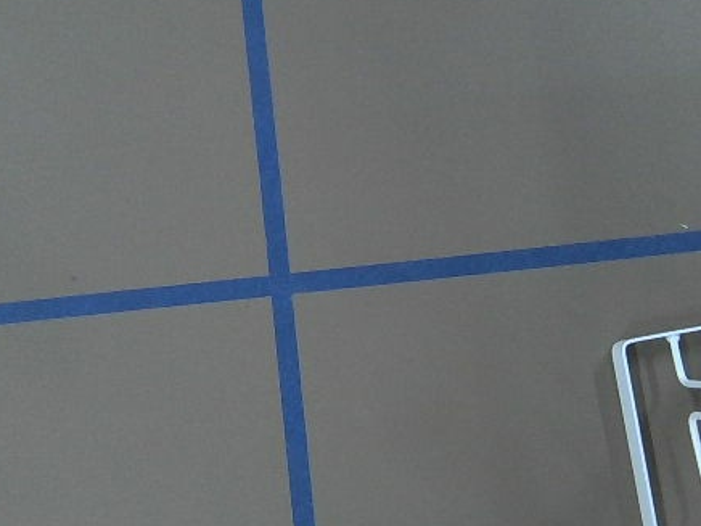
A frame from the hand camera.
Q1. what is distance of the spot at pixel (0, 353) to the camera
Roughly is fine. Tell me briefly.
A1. 0.35 m from the camera.

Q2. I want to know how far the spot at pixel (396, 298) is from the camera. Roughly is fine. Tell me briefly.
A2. The depth is 0.36 m.

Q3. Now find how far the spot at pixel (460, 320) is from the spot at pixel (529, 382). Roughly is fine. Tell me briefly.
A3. It comes to 0.04 m.

